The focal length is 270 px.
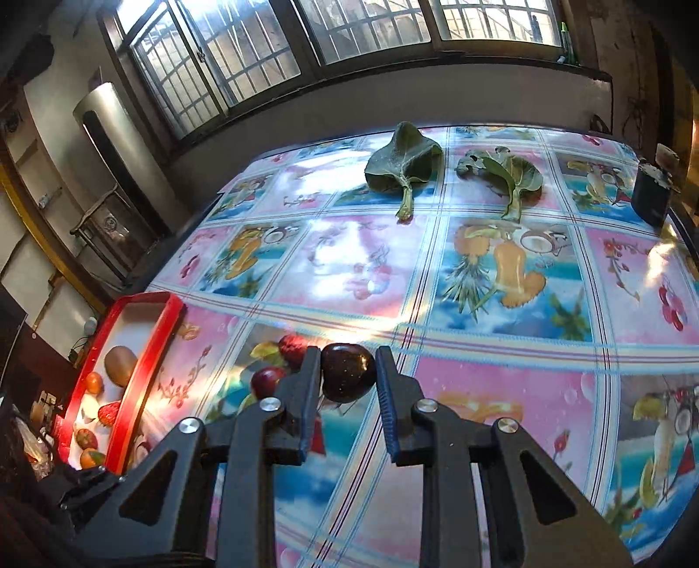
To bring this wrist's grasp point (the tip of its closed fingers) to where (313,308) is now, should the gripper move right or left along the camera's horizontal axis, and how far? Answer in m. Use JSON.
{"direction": "left", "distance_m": 0.028}

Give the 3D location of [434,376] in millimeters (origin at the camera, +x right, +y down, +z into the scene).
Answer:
(52, 53, 149)

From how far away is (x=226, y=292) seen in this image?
273mm

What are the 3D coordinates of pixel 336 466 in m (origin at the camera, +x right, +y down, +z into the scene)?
(-0.006, 0.103, 0.130)

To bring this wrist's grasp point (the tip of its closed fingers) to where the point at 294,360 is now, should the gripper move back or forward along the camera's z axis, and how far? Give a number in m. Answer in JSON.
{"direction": "forward", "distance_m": 0.041}

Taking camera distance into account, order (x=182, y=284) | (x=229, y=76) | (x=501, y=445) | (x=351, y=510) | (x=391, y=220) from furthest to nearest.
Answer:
(x=229, y=76) > (x=182, y=284) > (x=391, y=220) > (x=351, y=510) > (x=501, y=445)

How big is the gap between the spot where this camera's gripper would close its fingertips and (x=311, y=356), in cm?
2.4

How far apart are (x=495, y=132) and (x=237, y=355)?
1.385 ft

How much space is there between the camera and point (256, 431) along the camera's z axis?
66 millimetres

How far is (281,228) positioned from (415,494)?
30.6cm

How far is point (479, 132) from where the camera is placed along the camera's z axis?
0.997 feet

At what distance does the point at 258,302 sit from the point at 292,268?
0.046 metres

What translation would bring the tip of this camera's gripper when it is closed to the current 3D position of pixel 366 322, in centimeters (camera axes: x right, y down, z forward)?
(1.3, -1.2, 6.1)

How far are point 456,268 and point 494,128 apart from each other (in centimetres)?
27.8

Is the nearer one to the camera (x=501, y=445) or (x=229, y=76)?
(x=501, y=445)

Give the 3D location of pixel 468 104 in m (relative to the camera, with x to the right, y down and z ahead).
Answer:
(0.478, -0.716, 0.790)

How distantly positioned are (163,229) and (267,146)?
3.136 feet

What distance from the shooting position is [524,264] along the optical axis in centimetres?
17.5

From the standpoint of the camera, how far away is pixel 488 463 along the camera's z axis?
0.198 ft

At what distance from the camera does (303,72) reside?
986 millimetres

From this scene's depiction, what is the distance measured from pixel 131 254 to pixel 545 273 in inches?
73.90

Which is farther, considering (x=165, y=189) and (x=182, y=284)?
(x=165, y=189)

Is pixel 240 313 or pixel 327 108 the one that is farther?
pixel 327 108

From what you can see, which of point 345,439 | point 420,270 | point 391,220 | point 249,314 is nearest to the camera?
point 345,439

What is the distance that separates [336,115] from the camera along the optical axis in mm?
1015

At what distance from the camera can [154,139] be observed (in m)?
1.361

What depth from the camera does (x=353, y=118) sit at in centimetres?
100.6
